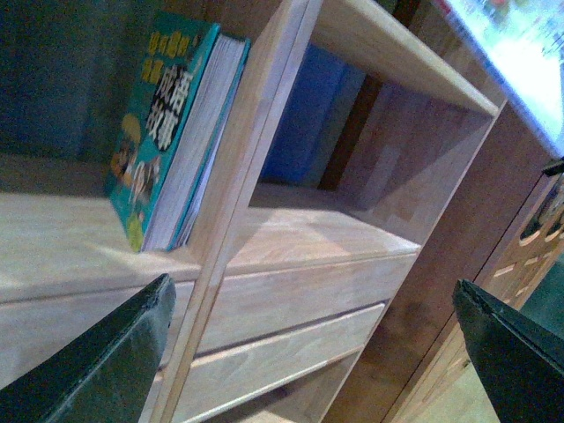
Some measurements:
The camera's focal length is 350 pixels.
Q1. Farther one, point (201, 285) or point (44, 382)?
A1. point (201, 285)

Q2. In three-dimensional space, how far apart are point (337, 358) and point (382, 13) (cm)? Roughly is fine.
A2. 73

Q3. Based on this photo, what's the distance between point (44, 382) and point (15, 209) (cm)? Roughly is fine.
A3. 40

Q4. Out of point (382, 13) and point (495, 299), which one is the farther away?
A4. point (382, 13)

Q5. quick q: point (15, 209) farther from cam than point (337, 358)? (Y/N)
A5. N

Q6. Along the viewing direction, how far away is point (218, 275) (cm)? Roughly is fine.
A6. 43

